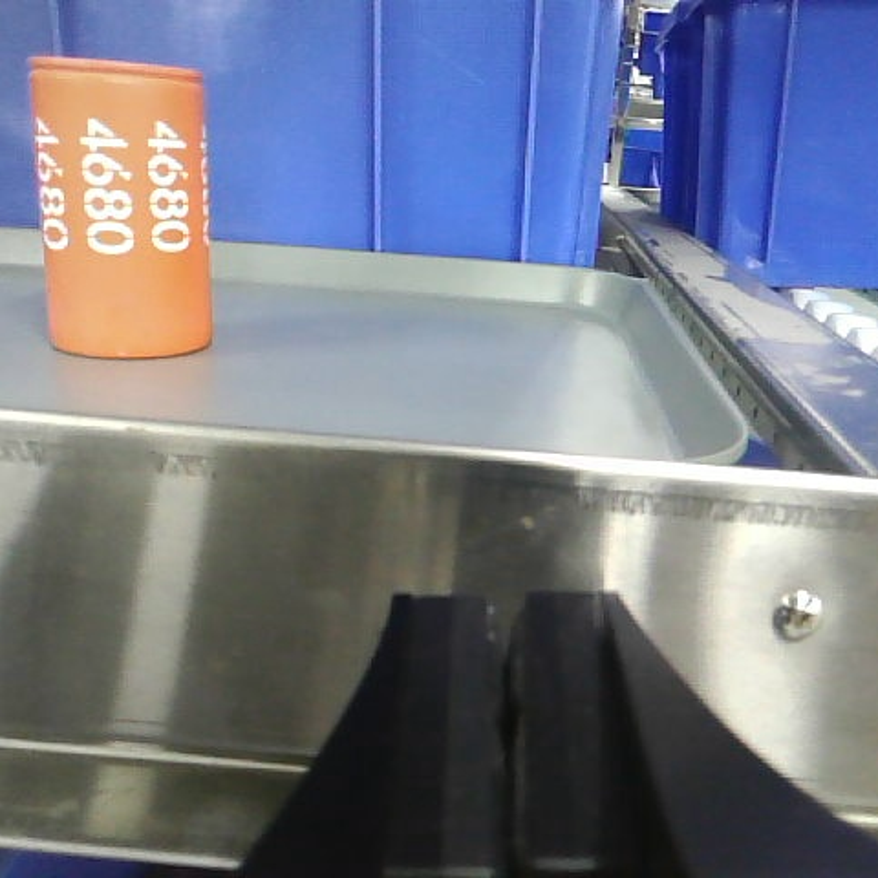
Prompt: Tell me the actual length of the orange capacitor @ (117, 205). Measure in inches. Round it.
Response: 3 in

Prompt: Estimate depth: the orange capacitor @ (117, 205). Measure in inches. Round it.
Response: 10 in

